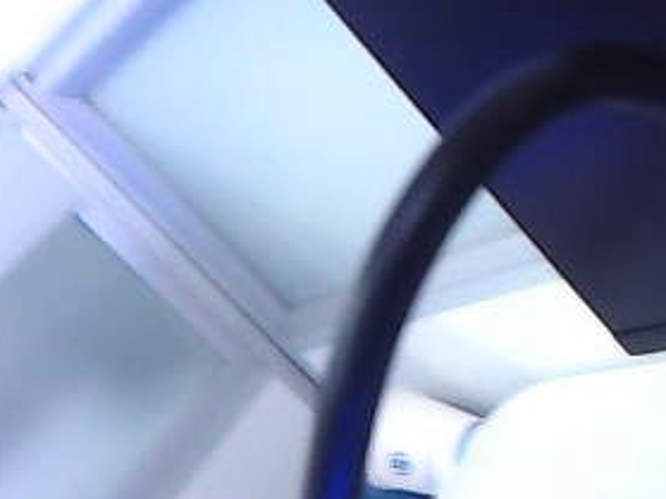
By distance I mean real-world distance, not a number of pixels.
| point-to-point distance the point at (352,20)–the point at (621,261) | 15 cm |
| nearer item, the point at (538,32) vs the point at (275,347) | the point at (538,32) |
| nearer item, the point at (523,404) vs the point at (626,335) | the point at (626,335) |
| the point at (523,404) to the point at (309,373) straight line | 25 cm |
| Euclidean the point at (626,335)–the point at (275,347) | 46 cm |
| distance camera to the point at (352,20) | 45 cm |
